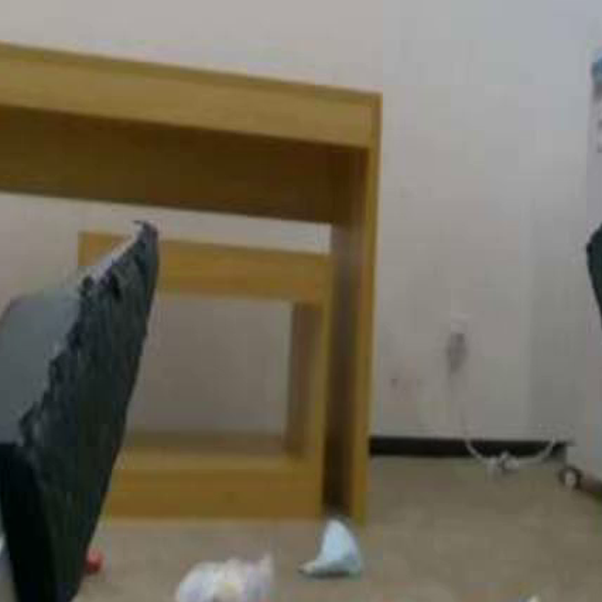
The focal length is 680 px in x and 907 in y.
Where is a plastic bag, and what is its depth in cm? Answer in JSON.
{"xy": [218, 592], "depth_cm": 108.2}
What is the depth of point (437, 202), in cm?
231.3
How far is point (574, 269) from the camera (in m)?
2.417
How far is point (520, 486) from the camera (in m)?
2.023
